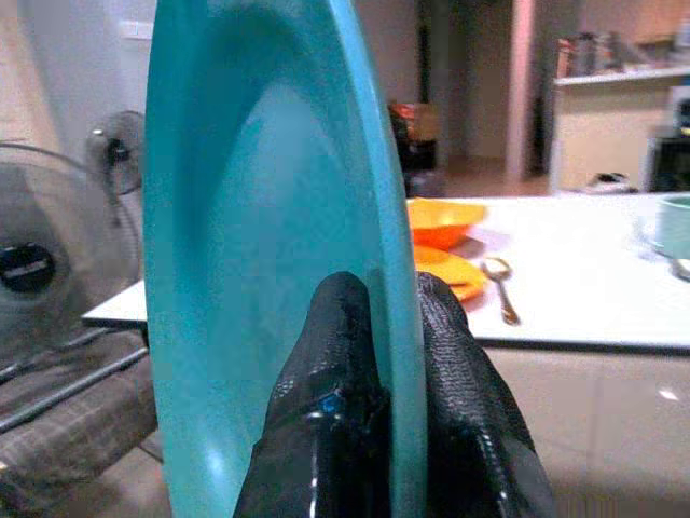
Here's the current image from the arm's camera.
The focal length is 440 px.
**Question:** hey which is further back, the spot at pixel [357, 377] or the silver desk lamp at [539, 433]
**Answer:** I can't tell, because I don't see any silver desk lamp.

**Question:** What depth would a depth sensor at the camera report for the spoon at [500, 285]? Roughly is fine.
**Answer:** roughly 561 mm

